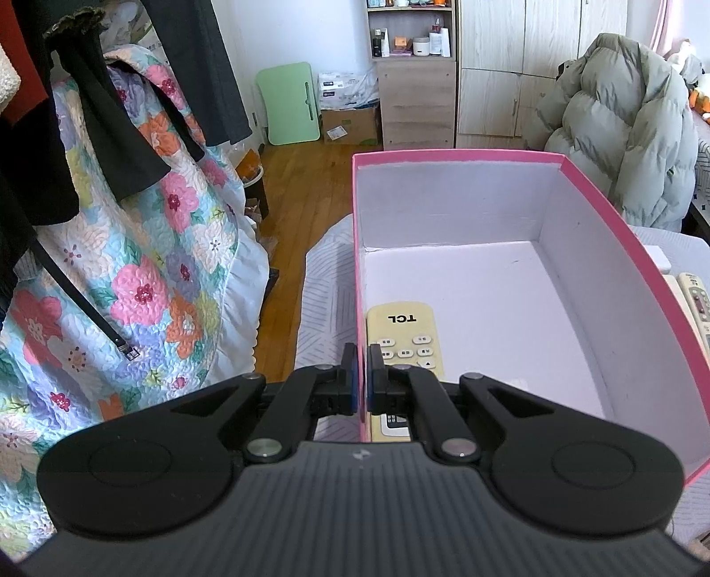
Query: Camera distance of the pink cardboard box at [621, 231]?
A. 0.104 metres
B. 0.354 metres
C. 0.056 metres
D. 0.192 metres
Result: D.
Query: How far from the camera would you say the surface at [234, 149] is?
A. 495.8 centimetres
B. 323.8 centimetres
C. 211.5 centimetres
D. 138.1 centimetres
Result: D.
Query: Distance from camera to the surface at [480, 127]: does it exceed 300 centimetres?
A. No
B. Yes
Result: A.
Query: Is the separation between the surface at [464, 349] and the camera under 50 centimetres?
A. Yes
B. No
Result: A.
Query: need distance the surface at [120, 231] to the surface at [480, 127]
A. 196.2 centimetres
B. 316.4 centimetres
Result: A.
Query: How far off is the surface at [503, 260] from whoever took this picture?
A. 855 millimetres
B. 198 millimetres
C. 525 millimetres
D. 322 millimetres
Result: D.
